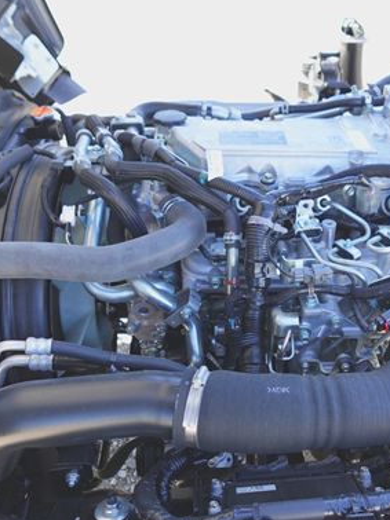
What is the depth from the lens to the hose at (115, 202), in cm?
69.0
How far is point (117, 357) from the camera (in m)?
0.59
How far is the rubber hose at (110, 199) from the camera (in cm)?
69.0
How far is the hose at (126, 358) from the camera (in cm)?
60.0
